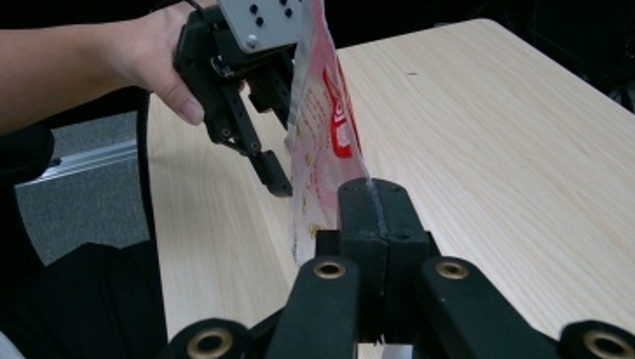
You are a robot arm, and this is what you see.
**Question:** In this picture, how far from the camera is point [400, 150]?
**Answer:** 44.9 cm

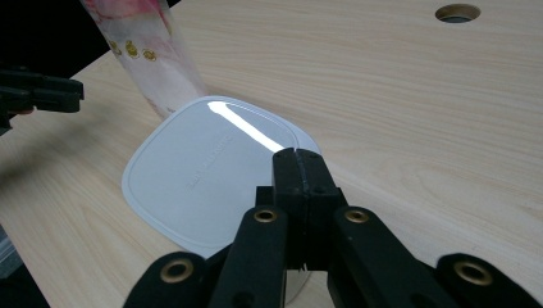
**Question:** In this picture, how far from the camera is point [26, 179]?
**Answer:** 35.0 cm

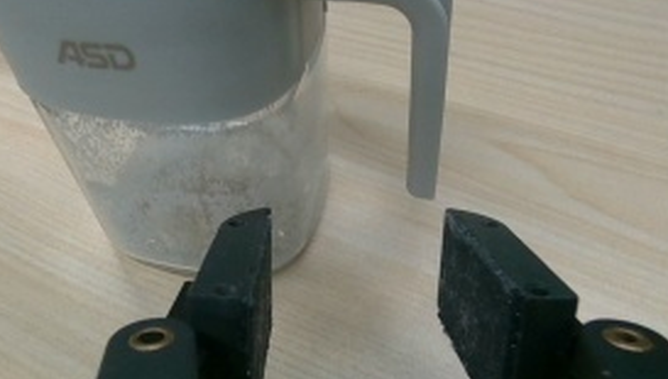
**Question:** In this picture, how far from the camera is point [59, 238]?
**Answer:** 18.2 cm

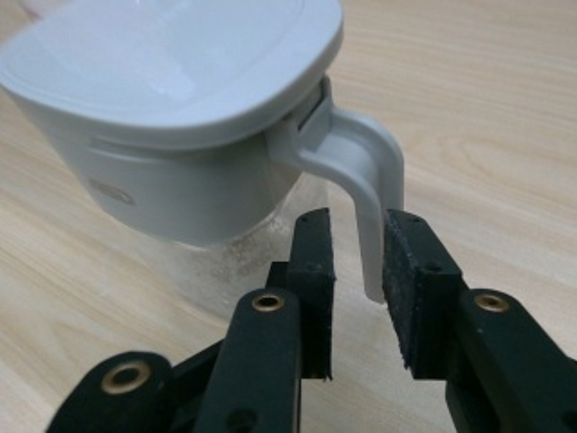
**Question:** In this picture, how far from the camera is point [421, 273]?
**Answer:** 7.3 cm

